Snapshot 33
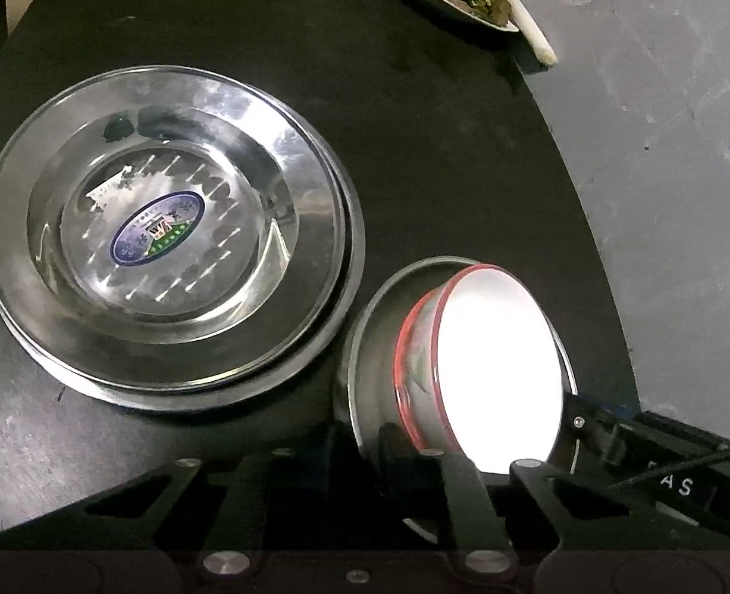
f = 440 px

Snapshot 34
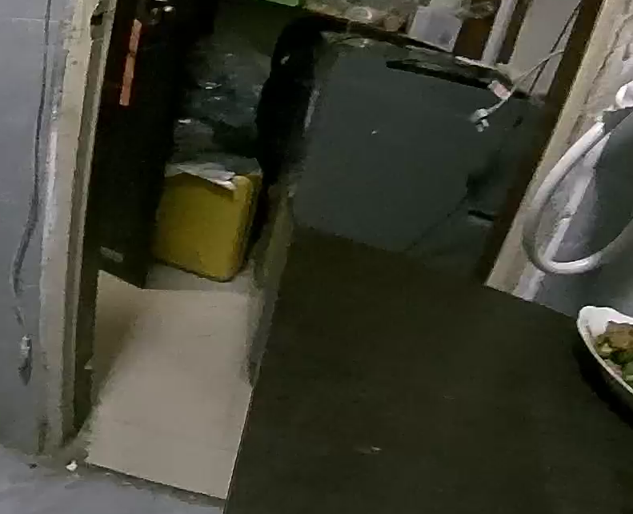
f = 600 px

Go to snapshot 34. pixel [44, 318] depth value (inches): 38.8
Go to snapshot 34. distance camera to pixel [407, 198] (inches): 49.0
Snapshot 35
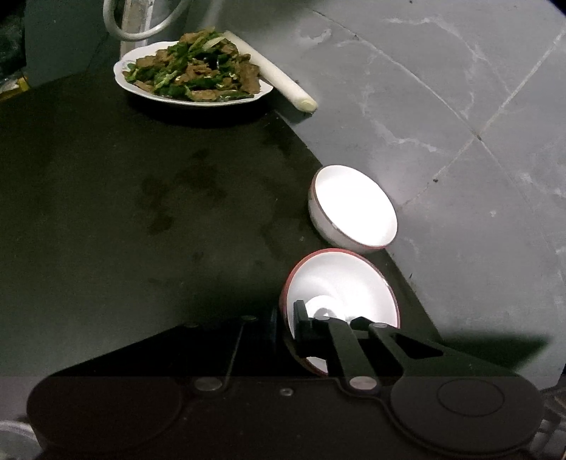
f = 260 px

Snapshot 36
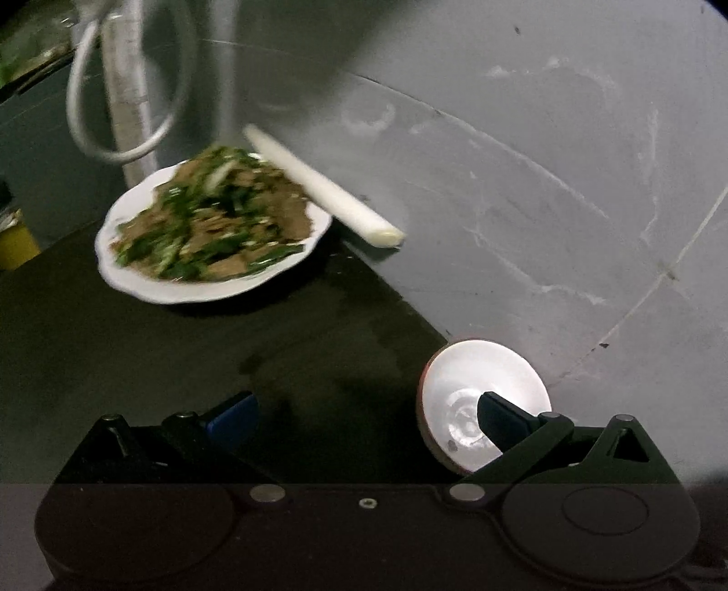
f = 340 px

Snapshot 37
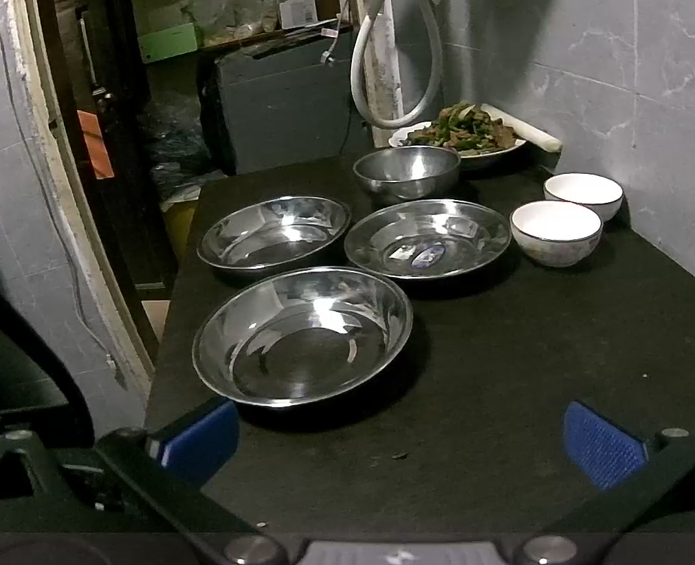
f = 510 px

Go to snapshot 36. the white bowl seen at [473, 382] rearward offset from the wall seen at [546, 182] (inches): 2.0
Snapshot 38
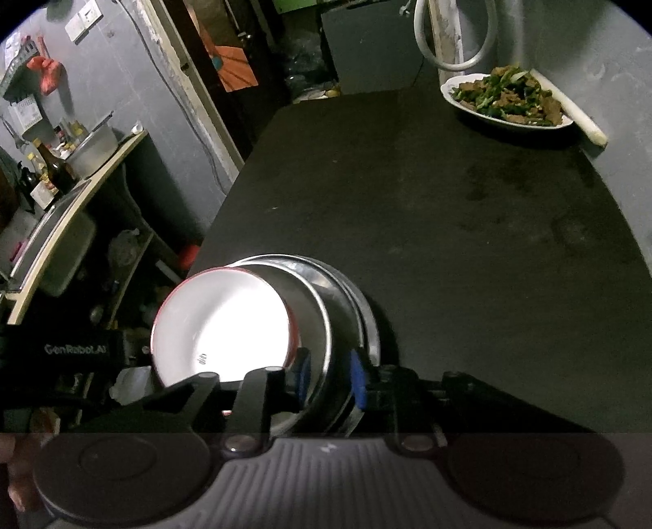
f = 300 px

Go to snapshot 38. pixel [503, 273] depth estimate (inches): 8.4
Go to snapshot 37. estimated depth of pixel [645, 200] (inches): 17.9
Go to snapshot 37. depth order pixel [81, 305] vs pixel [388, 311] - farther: pixel [81, 305]
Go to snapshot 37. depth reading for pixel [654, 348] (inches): 12.9
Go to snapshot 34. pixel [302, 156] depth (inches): 50.4
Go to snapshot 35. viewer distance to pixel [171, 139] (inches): 9.0
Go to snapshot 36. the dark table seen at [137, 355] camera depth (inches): 7.7
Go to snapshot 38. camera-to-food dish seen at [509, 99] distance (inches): 11.1
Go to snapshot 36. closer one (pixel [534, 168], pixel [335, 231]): pixel [534, 168]
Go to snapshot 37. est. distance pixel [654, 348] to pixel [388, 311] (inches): 8.2
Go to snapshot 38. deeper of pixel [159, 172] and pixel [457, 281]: pixel [159, 172]
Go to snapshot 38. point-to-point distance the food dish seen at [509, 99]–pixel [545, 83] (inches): 4.7
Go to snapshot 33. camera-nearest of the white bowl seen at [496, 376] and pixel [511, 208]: white bowl seen at [496, 376]
